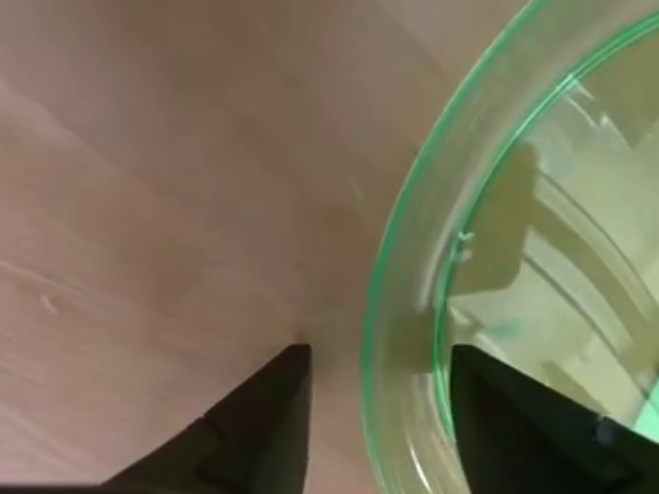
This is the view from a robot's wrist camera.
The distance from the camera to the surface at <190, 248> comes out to 0.094 metres.
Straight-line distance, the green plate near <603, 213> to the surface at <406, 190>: 0.041 metres.
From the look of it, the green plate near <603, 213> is 0.110 metres from the camera.
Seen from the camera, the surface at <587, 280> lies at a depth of 0.114 metres.
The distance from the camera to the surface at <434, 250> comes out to 0.105 metres.
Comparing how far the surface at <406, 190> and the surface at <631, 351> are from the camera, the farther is the surface at <631, 351>.
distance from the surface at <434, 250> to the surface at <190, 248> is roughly 0.043 metres
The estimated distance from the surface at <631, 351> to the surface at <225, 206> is 0.091 metres.
